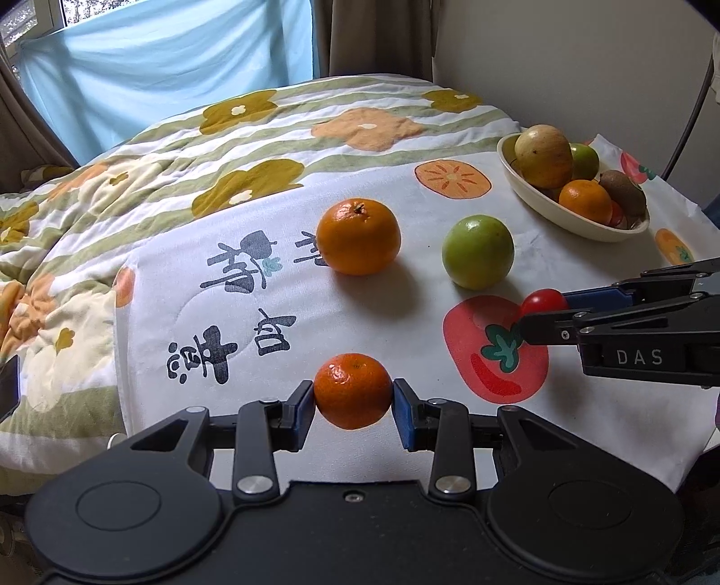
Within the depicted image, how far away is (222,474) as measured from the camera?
0.538 ft

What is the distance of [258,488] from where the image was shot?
0.060 metres

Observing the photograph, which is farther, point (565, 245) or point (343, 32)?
point (343, 32)

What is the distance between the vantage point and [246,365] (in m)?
0.212

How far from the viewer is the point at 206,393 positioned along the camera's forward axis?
0.200 metres

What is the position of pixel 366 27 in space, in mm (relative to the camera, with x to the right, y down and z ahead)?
(51, -1211, 1043)

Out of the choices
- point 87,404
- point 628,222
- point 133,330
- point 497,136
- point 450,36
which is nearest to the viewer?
point 133,330

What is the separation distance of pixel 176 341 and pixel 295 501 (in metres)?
0.203

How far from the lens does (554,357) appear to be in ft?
0.679

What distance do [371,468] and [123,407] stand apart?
16.4cm

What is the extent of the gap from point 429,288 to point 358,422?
5.41 inches

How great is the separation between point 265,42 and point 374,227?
147.1 centimetres

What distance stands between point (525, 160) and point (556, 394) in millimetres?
241

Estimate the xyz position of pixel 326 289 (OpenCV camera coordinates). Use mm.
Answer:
(-20, -17, 248)

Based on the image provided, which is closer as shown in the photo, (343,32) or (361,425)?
(361,425)

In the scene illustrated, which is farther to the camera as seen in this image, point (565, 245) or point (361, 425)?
point (565, 245)

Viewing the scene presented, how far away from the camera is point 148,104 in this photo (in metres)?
1.033

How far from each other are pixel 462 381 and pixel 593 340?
0.333ft

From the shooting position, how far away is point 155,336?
0.736ft

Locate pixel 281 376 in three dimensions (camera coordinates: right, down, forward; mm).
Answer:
(-46, 41, 207)

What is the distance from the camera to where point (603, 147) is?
0.396 metres

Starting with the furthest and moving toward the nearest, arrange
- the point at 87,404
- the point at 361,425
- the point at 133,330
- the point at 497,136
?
1. the point at 497,136
2. the point at 87,404
3. the point at 133,330
4. the point at 361,425

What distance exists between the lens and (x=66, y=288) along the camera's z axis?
525 mm
